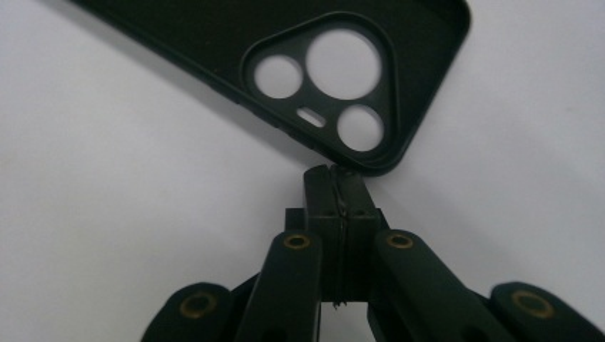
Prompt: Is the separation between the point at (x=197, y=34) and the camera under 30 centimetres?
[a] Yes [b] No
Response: a

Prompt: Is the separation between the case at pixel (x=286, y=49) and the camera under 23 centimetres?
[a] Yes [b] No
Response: a

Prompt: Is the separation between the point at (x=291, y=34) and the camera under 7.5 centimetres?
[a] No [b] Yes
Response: a

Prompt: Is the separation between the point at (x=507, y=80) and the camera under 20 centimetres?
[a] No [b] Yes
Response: b

